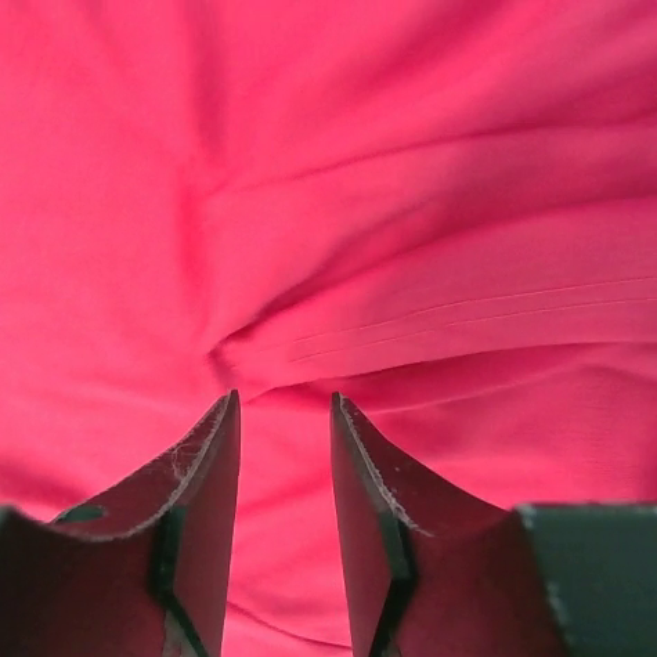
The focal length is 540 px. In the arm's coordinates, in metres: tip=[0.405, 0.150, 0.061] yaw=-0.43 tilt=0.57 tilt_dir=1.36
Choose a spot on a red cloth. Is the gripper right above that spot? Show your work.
Red cloth: pixel (451, 213)
Where the gripper would land: (301, 356)
Error right in the image: about 0.046 m
Error up in the image: about 0.049 m
Image right, in the arm's axes = (cos(yaw), sin(yaw)) = (cos(-0.43), sin(-0.43)) = (0.909, -0.417)
Image up, in the arm's axes = (-sin(yaw), cos(yaw)) = (0.417, 0.909)
Move = error right * image right + error up * image up = 0.046 * (0.909, -0.417) + 0.049 * (0.417, 0.909) = (0.062, 0.025) m
Goal = tip + move = (0.405, 0.150) + (0.062, 0.025) = (0.467, 0.175) m
Length of the move = sqrt(0.062^2 + 0.025^2) = 0.067 m
Lined up (within 0.02 m)? 0.067 >= 0.02, so no
